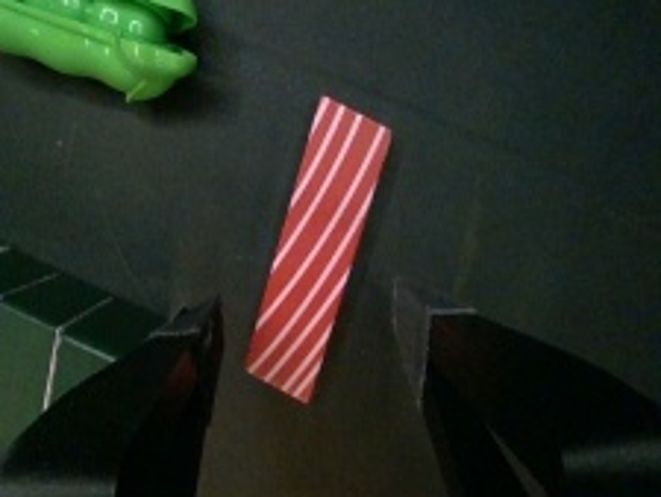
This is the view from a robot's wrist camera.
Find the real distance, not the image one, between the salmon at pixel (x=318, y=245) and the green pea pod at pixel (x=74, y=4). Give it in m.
About 0.087 meters.
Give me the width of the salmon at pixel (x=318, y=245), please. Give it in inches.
About 0.9 inches.
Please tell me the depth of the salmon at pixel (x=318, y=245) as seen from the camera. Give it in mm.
About 140 millimeters.
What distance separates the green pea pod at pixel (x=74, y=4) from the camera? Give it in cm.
About 12.9 centimeters.
